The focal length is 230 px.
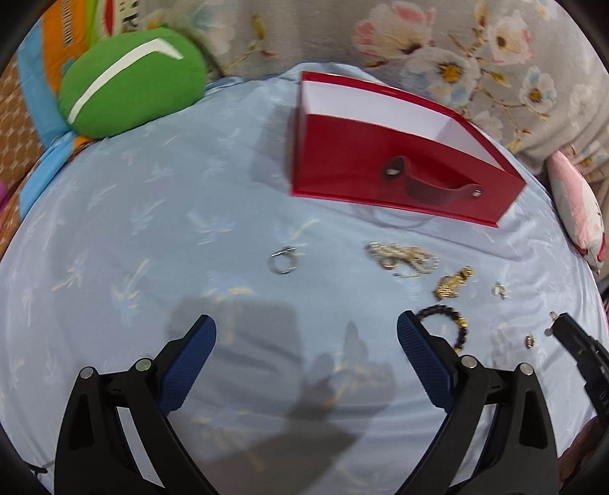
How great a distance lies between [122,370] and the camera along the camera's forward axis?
0.11 m

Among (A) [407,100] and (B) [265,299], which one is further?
(A) [407,100]

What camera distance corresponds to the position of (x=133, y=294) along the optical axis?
0.15m

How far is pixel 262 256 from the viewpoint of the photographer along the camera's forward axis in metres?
0.19

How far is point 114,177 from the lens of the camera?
0.23 metres

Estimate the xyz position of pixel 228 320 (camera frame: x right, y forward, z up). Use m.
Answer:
(-0.054, 0.154, -0.052)

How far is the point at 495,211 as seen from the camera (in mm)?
258

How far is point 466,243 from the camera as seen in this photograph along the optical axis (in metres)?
0.24

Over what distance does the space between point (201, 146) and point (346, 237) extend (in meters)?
0.24

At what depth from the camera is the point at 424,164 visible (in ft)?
0.69

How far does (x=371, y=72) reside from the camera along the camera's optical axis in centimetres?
44.4

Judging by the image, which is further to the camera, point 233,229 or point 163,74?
point 163,74

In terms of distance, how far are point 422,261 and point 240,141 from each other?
27.8cm

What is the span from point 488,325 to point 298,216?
22.6 centimetres

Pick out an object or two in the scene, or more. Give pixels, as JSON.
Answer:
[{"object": "bead bracelet", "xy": [455, 324]}, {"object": "ring", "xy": [281, 260]}]

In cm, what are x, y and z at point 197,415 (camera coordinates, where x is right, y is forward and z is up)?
(-6.8, 10.9, -10.7)

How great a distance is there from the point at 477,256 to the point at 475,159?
11.5 cm

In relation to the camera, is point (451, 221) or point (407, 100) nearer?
point (451, 221)
